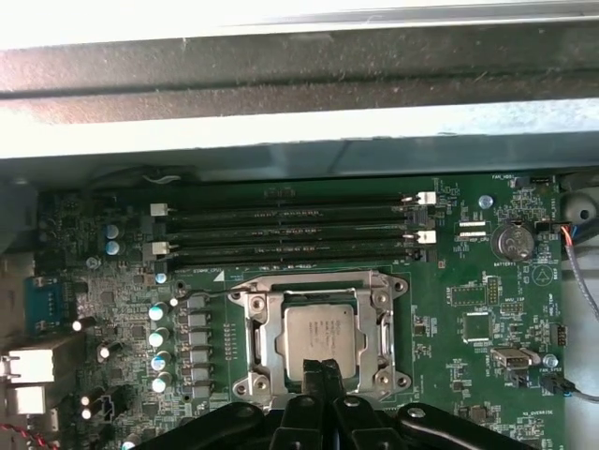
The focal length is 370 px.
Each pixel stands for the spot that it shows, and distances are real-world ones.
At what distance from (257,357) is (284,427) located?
0.378 ft

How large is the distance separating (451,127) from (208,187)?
16.7cm

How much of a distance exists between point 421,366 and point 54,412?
0.205 m

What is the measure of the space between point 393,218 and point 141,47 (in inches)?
6.65

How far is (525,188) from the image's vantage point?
212mm

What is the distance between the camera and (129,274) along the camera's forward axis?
0.696 ft

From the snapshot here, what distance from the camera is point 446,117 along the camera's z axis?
6.4 centimetres

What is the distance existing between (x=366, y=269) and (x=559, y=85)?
0.155 meters

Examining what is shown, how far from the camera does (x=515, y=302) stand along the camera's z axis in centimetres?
21.4

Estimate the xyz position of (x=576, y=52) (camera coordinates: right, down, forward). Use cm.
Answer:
(4.6, -3.0, 6.2)

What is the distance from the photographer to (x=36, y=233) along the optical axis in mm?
205

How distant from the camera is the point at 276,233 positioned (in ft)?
0.689

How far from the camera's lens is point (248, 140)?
2.53 inches

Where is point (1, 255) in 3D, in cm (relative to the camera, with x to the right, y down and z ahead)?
(-15.1, 1.3, 18.6)

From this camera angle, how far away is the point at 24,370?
0.603 ft

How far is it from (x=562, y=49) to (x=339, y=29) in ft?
0.124

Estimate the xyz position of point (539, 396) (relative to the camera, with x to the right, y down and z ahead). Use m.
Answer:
(0.141, 0.098, 0.215)

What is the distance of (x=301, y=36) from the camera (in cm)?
6.1
